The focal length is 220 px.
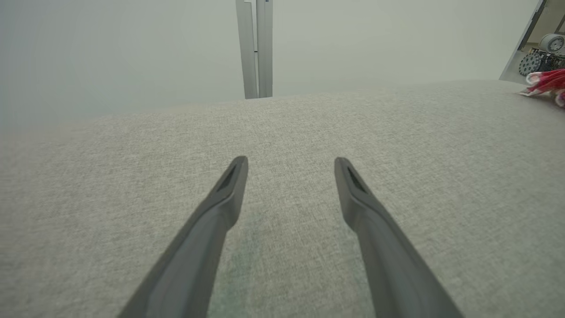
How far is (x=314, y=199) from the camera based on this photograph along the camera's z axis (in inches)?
5.09

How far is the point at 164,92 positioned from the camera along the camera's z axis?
51.3 cm

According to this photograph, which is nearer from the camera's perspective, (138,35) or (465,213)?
(465,213)

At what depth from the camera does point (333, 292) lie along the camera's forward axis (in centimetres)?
8.9

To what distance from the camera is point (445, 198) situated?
13.1 cm

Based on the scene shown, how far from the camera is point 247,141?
180mm

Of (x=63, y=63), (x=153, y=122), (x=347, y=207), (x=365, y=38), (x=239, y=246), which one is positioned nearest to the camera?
(x=347, y=207)

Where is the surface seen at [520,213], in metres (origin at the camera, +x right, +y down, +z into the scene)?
(0.145, 0.037, 0.124)

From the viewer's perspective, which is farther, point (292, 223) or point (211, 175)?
point (211, 175)

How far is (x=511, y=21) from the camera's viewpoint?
0.702m

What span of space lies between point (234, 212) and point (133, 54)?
52.6cm

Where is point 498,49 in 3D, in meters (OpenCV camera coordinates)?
(0.803, -0.381, 0.756)

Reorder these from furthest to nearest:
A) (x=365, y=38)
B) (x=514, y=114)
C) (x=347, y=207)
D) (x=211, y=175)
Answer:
(x=365, y=38), (x=514, y=114), (x=211, y=175), (x=347, y=207)

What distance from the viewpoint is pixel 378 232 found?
0.214ft

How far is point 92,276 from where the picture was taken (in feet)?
0.300

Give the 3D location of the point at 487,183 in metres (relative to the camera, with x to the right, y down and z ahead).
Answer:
(0.142, 0.022, 0.143)

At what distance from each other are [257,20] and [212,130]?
402 mm

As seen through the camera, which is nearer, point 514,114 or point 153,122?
point 153,122

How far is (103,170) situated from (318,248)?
0.153 meters

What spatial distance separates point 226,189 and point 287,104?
0.185m

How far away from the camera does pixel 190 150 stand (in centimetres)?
16.8

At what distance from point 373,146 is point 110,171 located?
0.197 meters

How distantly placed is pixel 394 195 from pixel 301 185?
0.191 ft
